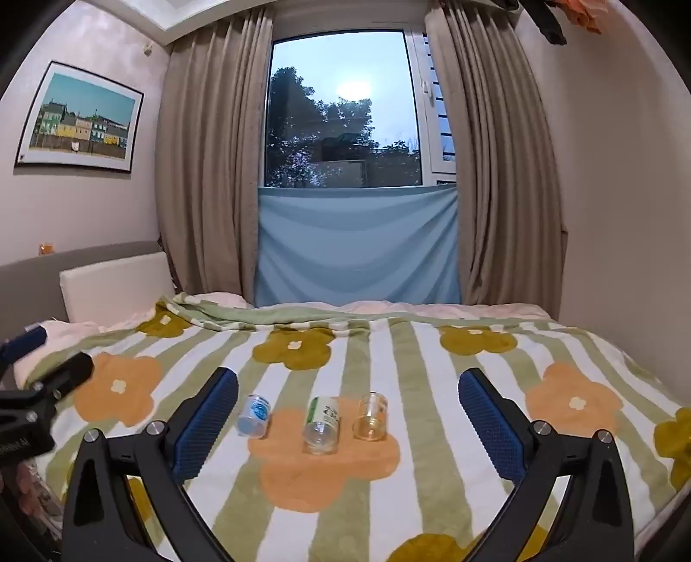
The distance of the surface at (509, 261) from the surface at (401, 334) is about 709 millimetres.
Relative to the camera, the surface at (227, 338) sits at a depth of 749 millimetres.
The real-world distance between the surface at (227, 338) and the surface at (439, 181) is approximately 1078 millimetres.
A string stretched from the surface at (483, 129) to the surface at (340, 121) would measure 633 millimetres.
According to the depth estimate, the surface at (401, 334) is 724 millimetres from the camera.
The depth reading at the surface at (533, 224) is 974 millimetres.
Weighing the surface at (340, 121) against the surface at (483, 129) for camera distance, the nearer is the surface at (483, 129).
